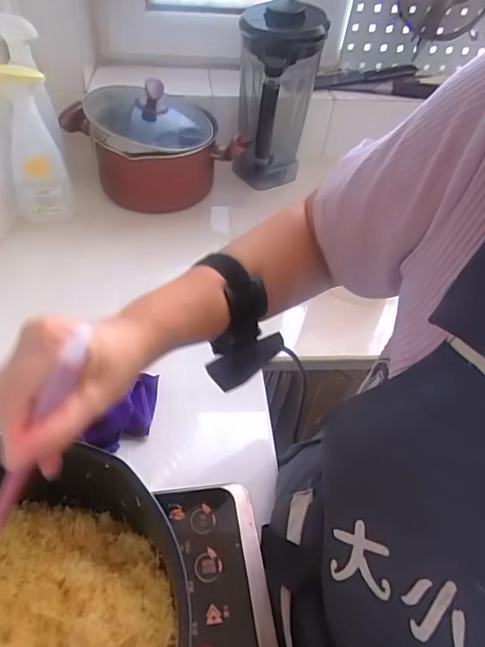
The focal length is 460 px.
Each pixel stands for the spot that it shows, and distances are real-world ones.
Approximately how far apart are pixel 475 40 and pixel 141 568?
3.832 feet

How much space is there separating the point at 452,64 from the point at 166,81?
0.646m

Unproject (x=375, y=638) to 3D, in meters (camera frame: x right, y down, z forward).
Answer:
(0.072, 0.172, 0.267)

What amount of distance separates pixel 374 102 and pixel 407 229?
0.814 meters

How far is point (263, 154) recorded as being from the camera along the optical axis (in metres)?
0.880

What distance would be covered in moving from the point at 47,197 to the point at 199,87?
1.652ft

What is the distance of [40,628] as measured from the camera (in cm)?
33.2

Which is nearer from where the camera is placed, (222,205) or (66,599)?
(66,599)

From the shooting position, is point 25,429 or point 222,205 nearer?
point 25,429

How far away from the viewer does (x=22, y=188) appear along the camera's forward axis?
74.0 cm

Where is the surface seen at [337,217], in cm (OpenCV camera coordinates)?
(7.0, -7.9, 34.6)

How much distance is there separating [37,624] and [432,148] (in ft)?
1.333

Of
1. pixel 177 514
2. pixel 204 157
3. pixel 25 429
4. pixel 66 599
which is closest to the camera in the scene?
pixel 25 429

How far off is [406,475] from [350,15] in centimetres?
100.2

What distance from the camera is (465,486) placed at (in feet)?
0.766

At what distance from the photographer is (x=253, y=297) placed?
0.380 metres

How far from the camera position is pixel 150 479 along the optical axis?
1926mm

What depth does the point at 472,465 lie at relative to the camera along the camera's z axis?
232mm

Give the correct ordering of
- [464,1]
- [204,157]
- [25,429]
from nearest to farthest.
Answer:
[25,429] → [204,157] → [464,1]

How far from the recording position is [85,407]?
0.274 m

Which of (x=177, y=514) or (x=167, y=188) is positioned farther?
(x=167, y=188)

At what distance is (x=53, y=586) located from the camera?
1.122 feet

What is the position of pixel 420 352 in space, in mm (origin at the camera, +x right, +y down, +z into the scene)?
(96, 15, 259)
